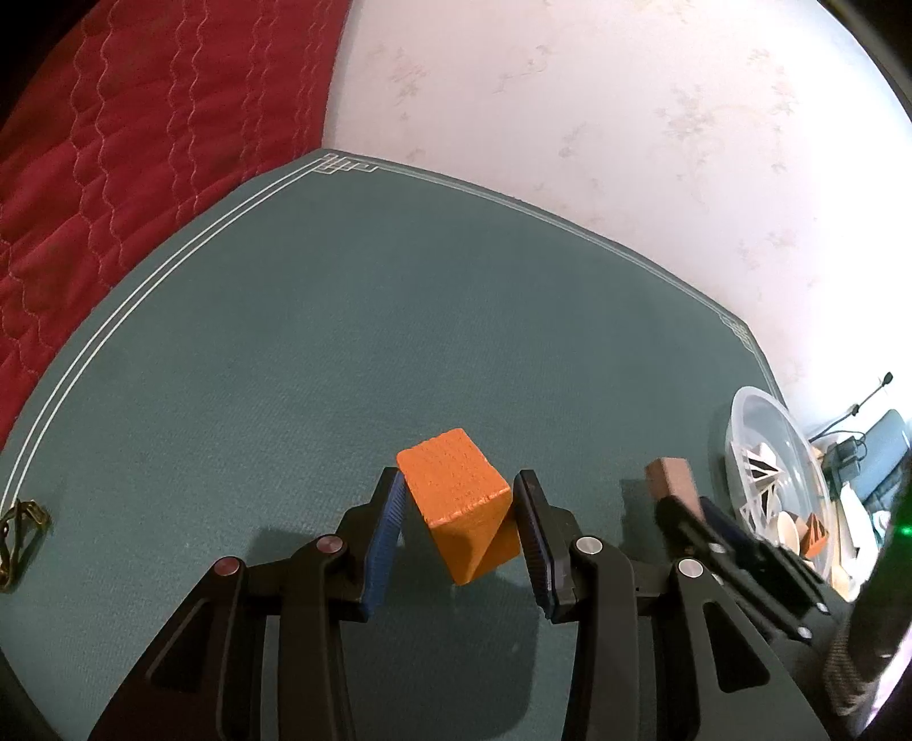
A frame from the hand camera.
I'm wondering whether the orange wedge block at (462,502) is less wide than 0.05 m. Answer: yes
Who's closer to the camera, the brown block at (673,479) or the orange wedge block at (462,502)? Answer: orange wedge block
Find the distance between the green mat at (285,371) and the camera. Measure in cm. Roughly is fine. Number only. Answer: 18
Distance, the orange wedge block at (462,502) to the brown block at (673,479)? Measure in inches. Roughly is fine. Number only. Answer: 5
